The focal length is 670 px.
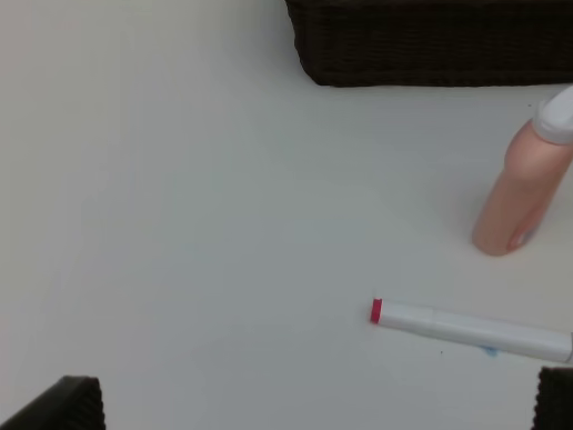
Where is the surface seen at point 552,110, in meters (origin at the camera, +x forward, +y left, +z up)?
(0.378, -0.149, 0.058)

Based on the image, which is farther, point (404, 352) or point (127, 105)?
point (127, 105)

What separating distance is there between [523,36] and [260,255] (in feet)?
0.871

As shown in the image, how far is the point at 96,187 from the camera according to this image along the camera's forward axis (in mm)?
495

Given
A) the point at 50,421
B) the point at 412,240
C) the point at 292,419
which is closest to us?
the point at 50,421

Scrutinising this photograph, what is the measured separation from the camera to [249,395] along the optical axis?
15.42 inches

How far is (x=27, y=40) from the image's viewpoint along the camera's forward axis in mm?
600

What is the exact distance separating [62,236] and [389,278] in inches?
8.81

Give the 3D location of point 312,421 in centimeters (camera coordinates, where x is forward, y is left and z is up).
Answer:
(38.2, -1.5, -11.8)

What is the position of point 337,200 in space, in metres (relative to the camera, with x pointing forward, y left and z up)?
(0.487, -0.037, 0.010)

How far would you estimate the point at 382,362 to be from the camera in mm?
405

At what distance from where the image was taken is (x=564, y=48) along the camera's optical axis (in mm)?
533

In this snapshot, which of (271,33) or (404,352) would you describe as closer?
(404,352)

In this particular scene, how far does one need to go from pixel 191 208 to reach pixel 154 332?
10.2 cm

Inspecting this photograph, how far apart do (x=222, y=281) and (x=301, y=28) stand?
0.674ft

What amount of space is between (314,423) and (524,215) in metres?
0.180

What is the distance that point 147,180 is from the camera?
0.499m

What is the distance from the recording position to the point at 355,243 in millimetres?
462

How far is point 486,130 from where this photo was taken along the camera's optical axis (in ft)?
1.759

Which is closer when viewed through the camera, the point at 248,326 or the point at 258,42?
the point at 248,326

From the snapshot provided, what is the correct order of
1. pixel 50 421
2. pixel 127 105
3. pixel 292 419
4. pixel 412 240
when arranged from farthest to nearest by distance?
pixel 127 105, pixel 412 240, pixel 292 419, pixel 50 421

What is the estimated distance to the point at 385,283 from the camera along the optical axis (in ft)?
1.450

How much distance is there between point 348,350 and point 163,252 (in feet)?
0.464
